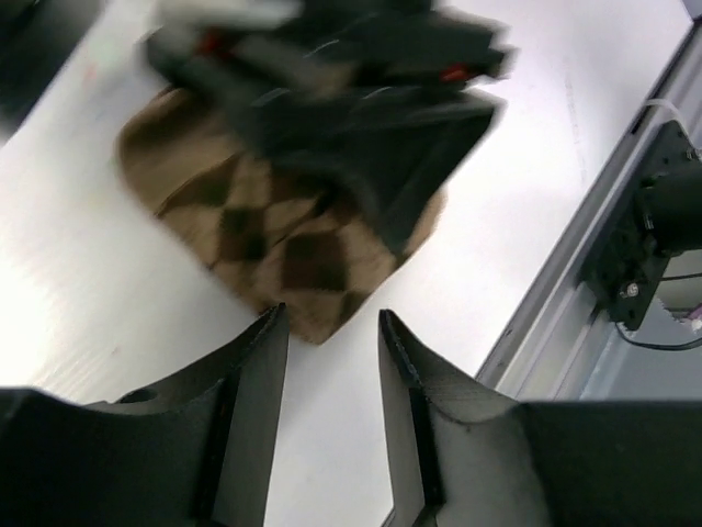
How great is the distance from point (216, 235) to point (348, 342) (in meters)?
0.09

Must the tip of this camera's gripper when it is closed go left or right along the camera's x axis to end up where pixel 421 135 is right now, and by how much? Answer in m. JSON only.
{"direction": "right", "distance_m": 0.031}

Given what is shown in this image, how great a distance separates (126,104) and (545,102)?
0.932 feet

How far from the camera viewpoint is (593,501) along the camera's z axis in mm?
29

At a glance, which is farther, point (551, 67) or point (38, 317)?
point (551, 67)

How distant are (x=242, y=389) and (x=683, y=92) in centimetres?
51.7

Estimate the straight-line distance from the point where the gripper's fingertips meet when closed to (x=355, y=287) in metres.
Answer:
0.04

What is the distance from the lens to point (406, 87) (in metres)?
0.12

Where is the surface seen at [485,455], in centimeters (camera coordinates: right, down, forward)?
(1.4, 1.9, 4.4)

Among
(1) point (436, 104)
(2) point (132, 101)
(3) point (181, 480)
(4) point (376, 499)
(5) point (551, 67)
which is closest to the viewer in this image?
(3) point (181, 480)

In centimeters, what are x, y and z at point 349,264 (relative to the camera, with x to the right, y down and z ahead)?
(0.0, -0.1, 18.1)

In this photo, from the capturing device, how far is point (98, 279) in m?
0.18

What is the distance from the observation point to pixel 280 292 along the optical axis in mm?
173

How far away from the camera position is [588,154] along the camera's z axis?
33.7 cm

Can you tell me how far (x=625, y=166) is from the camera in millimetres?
356

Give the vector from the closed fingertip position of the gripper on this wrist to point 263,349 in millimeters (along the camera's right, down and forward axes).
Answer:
(-16, 3, -41)

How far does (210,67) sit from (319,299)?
0.318 feet

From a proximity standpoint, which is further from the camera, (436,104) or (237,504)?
(436,104)

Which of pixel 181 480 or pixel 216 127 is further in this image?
pixel 216 127

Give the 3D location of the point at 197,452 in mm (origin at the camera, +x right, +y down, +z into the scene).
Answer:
(-23, 28, 64)

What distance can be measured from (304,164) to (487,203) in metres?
0.20

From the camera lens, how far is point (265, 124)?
95 millimetres

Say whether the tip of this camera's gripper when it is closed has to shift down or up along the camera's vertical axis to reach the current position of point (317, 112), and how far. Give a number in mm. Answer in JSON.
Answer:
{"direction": "up", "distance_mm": 54}

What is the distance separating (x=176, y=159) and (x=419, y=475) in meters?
0.15

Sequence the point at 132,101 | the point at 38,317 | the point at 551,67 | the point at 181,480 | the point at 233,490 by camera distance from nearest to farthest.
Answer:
the point at 181,480 → the point at 233,490 → the point at 38,317 → the point at 132,101 → the point at 551,67

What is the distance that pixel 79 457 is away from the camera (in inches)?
1.66

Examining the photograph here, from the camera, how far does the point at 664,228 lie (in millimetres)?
324
